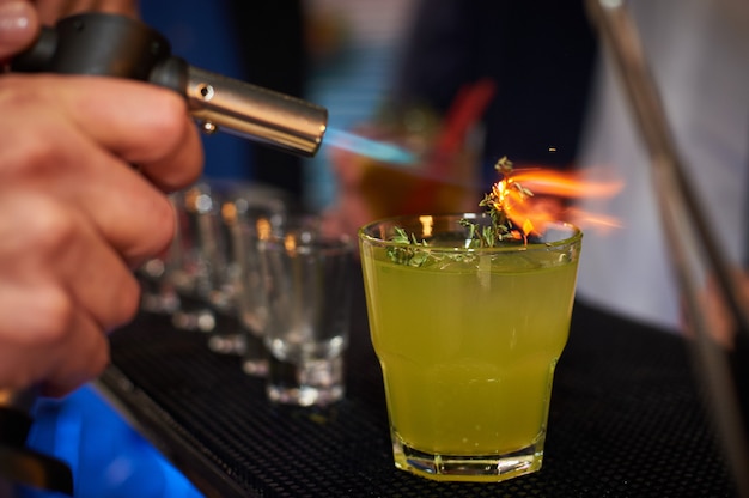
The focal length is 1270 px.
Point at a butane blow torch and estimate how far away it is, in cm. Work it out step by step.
Position in the image: (176, 76)
Edges: (42, 30), (322, 135)
Apparent size = sqrt((322 - 42)**2 + (135 - 30)**2) = 299 px
Real size ~ 10.9 cm
Distance = focal length * real size / apparent size = 1270 * 10.9 / 299 = 46.3 cm
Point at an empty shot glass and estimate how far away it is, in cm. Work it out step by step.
Position in the image: (306, 315)
Edges: (305, 405), (308, 230)
Apparent size = sqrt((308 - 305)**2 + (405 - 230)**2) = 175 px
Real size ~ 7.9 cm
Distance = focal length * real size / apparent size = 1270 * 7.9 / 175 = 57.3 cm
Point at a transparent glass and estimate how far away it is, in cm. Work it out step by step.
Position in the image: (467, 342)
Edges: (462, 216), (474, 479)
Apparent size = sqrt((474 - 462)**2 + (479 - 216)**2) = 263 px
Real size ~ 9.6 cm
Distance = focal length * real size / apparent size = 1270 * 9.6 / 263 = 46.4 cm
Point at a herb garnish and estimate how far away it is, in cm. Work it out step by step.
Position in the image: (475, 230)
Edges: (394, 262), (531, 193)
Apparent size = sqrt((531 - 394)**2 + (262 - 193)**2) = 153 px
Real size ~ 5.6 cm
Distance = focal length * real size / apparent size = 1270 * 5.6 / 153 = 46.5 cm
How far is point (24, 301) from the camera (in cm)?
39.9
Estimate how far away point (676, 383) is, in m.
0.565
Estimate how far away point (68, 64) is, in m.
0.443
